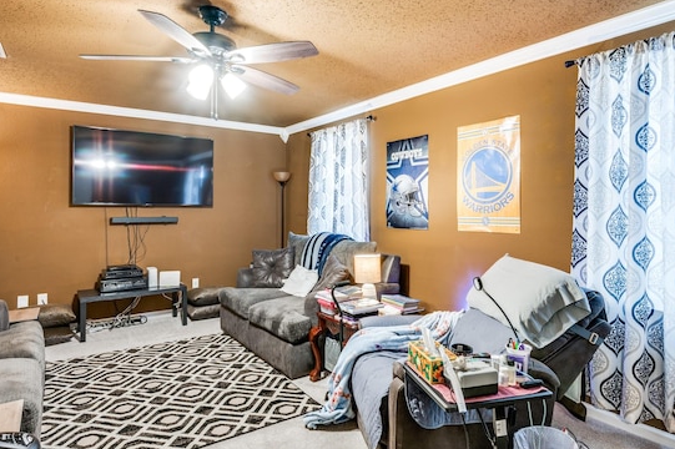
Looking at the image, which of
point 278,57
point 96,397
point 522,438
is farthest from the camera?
point 96,397

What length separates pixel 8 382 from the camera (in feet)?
7.52

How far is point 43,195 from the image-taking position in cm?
475

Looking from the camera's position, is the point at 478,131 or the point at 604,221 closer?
the point at 604,221

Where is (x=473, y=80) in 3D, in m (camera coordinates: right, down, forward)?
(1.14, -1.20, 3.40)

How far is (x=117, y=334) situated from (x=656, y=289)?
4781mm

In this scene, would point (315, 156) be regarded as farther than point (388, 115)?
Yes

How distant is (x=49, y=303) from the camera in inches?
189

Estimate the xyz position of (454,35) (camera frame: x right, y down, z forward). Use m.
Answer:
(0.80, -1.29, 2.77)

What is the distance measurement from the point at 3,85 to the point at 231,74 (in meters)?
2.95

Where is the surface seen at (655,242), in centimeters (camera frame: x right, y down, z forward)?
(182, 10, 231)

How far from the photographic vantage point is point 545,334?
1992 mm

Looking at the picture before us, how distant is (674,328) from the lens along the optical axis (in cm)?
221

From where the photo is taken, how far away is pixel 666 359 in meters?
2.24

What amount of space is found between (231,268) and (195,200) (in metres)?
1.08

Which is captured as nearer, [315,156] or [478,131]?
[478,131]

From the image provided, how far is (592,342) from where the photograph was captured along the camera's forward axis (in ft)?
6.57

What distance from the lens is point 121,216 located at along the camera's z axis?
202 inches

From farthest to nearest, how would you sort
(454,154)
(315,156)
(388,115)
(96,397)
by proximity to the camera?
(315,156), (388,115), (454,154), (96,397)

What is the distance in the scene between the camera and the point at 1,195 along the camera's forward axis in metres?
4.55

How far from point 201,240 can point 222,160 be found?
112 centimetres

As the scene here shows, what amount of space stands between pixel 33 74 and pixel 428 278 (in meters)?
3.99

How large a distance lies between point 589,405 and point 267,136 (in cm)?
497
